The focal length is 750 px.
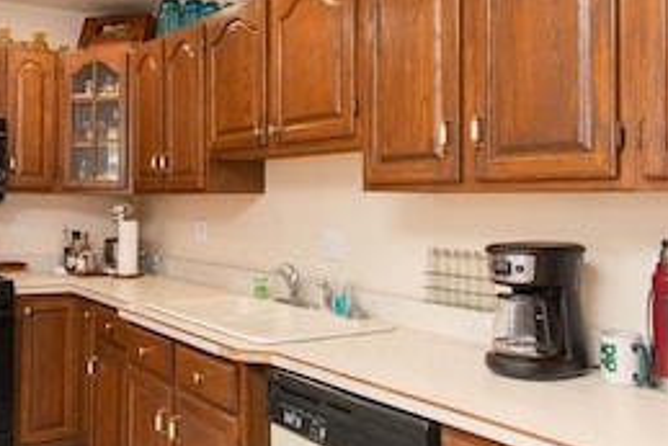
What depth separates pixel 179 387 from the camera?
8.40 feet

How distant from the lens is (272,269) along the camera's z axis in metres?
3.35

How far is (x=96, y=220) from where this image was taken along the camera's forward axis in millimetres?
4386

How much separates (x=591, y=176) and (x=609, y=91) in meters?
0.19

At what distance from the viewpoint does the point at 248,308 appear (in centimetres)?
302

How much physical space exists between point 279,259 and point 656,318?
173 centimetres

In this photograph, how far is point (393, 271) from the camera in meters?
2.74

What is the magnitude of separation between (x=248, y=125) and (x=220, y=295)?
0.88m

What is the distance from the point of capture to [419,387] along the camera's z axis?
1.83 meters

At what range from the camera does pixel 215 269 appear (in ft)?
12.0

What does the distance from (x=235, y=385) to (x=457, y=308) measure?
2.44ft

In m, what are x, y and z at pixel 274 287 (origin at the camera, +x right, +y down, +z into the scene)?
(-0.27, 0.27, 3.25)

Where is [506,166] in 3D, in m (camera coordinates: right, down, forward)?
(0.41, -0.15, 1.94)

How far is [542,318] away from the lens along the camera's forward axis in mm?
2000

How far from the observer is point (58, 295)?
12.0 ft

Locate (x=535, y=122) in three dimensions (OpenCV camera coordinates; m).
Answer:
(0.46, -0.24, 1.87)

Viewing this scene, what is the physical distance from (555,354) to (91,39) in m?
3.11
